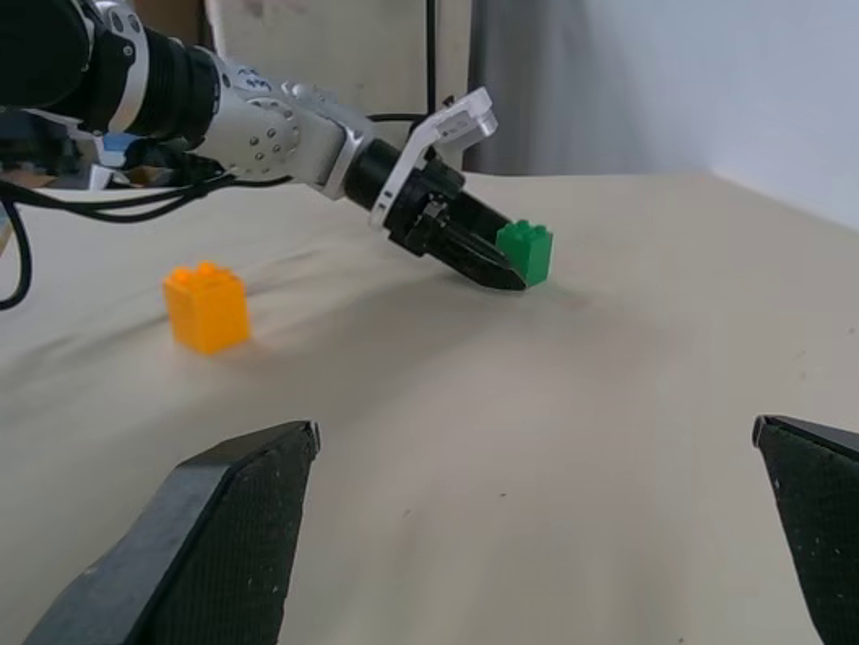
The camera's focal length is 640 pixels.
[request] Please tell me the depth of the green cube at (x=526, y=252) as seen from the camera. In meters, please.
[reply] 0.462 m
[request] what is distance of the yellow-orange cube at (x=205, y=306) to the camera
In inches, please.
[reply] 13.7 in
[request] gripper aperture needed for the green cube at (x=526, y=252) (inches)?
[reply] 1.5 in
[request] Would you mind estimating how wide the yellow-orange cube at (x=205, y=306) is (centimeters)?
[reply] 4.2 cm
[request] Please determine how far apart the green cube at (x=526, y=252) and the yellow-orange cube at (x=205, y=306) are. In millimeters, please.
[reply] 219 mm
